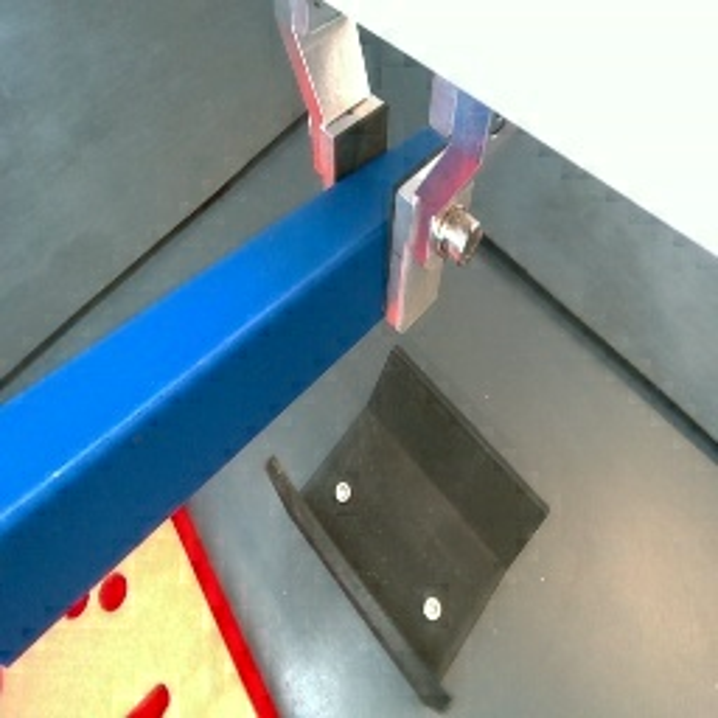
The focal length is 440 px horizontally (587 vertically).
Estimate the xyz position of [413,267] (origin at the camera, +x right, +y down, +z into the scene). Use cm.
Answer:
(1.8, -2.1, 12.8)

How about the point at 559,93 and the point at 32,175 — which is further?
the point at 32,175

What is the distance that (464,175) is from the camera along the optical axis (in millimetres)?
117

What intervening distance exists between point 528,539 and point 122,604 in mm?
228

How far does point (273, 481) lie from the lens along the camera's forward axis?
9.12 inches

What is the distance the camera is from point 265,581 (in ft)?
0.912

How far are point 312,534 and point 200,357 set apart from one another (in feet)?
0.491

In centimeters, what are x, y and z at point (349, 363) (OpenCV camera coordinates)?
(-0.1, 0.1, 33.2)

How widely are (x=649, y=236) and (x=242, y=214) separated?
0.316 metres

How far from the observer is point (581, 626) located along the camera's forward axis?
26.1cm

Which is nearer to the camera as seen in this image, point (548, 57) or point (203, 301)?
point (548, 57)

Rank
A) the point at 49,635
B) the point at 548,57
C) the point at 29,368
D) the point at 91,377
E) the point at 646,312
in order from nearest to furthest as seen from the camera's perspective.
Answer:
1. the point at 548,57
2. the point at 91,377
3. the point at 49,635
4. the point at 646,312
5. the point at 29,368

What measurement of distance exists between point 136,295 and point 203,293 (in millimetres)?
290

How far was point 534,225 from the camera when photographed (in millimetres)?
338

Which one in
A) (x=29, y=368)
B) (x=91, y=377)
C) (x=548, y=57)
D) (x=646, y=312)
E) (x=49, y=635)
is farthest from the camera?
(x=29, y=368)

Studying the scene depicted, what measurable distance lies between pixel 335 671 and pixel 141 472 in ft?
0.678

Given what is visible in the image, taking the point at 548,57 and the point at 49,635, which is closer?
the point at 548,57

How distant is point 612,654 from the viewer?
0.255 meters

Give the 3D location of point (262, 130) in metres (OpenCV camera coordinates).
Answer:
(-0.081, -0.160, 0.402)

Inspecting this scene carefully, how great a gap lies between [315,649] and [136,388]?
214 mm

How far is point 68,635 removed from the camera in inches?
8.80

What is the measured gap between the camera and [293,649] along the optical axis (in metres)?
0.263

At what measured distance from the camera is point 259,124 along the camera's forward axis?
1.312 feet
